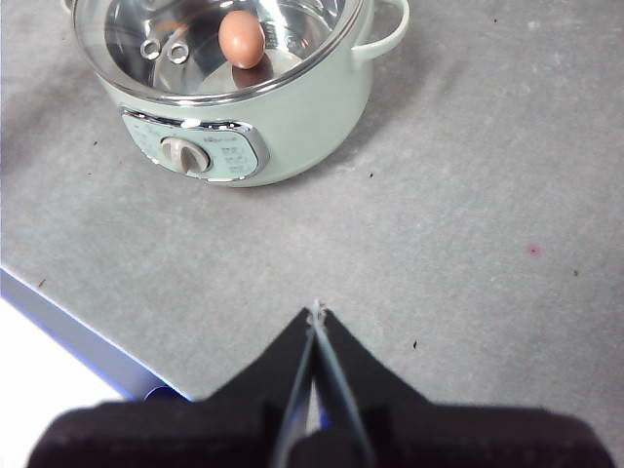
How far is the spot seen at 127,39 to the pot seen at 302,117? 17.3 cm
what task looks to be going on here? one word Cooking
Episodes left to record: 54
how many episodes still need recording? 54 episodes
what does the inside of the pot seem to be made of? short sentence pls It looks like shiny metal, probably stainless steel.
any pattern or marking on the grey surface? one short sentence It has small dark specks and a pinkish-red spot.
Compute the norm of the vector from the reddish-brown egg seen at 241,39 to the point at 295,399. 38.4 cm
